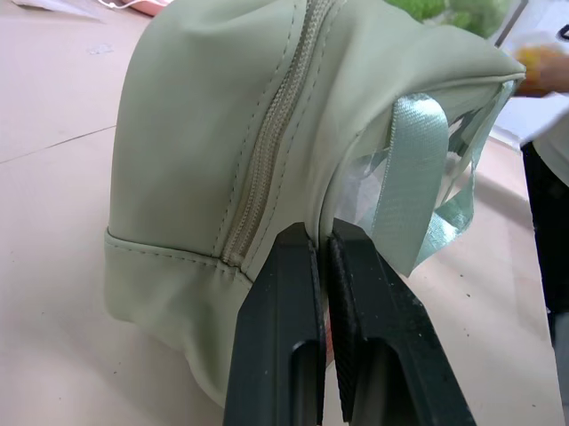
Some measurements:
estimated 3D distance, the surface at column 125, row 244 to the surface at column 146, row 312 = 28 millimeters
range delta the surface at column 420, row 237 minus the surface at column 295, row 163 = 26 millimeters
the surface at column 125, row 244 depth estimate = 119 millimeters
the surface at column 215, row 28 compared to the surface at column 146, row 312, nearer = The surface at column 215, row 28
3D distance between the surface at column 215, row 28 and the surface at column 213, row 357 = 108 millimeters
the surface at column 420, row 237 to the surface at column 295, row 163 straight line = 58 millimeters
